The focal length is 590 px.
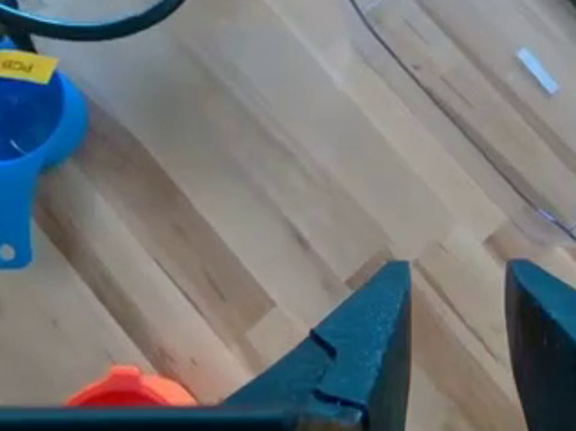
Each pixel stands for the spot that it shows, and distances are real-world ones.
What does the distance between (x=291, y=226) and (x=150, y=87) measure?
0.475 feet

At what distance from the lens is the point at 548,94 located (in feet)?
1.353

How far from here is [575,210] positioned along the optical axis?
400 millimetres

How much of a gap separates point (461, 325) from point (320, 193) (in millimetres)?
137

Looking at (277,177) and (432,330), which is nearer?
(432,330)

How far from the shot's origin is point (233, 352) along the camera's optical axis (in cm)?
41.8

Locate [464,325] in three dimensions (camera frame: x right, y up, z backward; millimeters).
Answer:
(124, -78, -401)

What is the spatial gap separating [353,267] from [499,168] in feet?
0.423

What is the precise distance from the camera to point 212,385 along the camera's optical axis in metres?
0.417

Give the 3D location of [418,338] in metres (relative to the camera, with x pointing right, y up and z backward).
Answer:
(0.091, -0.086, -0.404)

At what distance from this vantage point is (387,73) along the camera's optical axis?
0.430 meters

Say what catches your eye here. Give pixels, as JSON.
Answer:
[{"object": "clear basket", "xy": [515, 85]}]

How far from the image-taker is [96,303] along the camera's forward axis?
43.3 cm

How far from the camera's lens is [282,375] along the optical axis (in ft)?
0.217

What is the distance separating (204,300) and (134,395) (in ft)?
0.265

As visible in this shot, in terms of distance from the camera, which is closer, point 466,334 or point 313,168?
point 466,334

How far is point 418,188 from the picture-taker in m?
0.416
